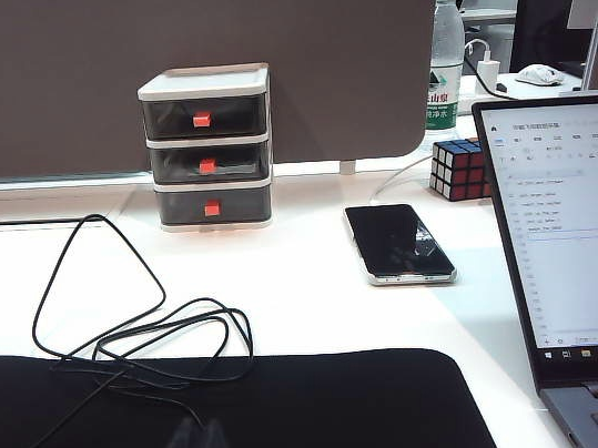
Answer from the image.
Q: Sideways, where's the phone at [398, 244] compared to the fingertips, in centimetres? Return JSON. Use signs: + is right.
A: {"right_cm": 14.7}
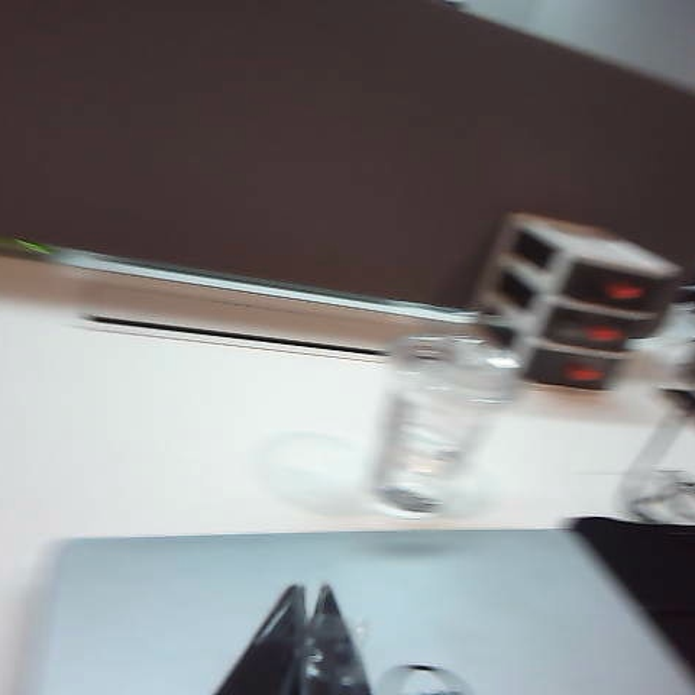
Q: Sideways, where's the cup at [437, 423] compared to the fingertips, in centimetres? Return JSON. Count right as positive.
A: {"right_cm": 4.6}
